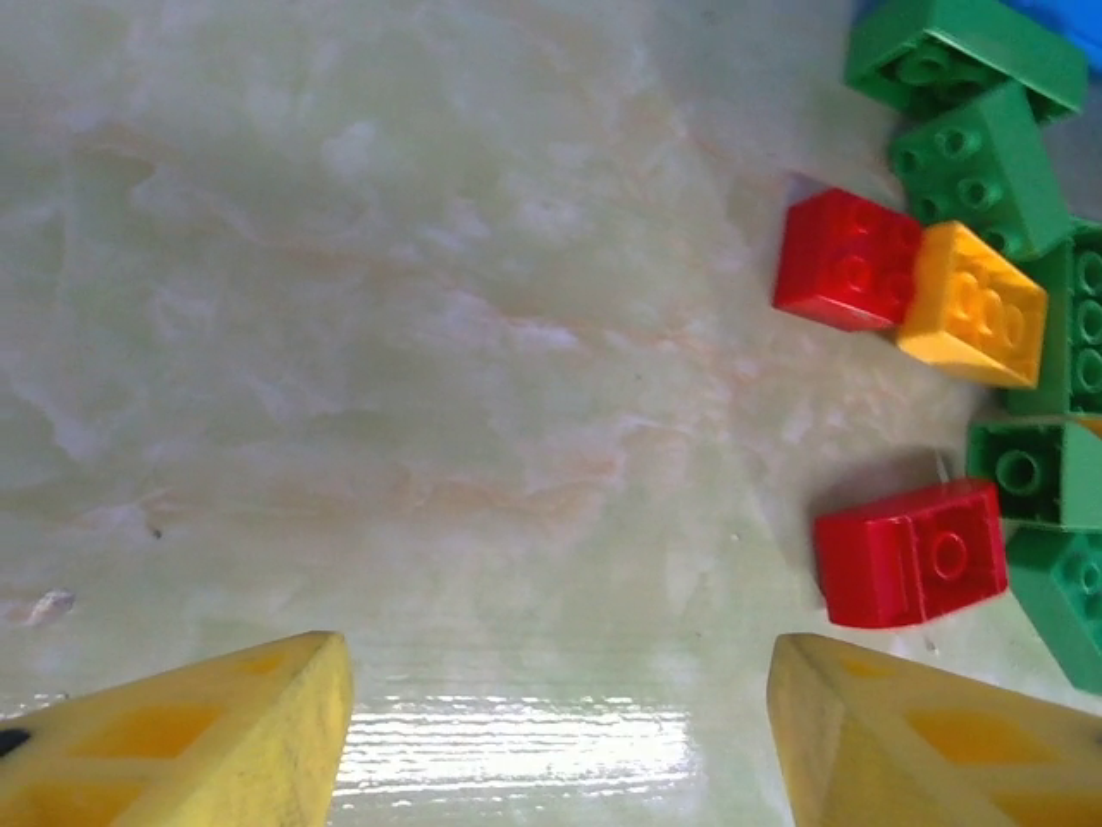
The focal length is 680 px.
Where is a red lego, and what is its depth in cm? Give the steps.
Position in the image: (908, 559)
Endpoints: (819, 581), (1001, 535)
Apparent size = sqrt((1001 - 819)^2 + (581 - 535)^2) = 188 px
Actual size: about 5.5 cm
Distance from the camera = focal length * actual size / apparent size = 680 * 5.5 / 188 = 19.9 cm
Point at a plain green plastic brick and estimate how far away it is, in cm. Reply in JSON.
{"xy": [923, 55], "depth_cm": 19.3}
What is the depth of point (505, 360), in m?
0.170
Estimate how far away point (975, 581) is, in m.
0.195
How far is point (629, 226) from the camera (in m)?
0.183
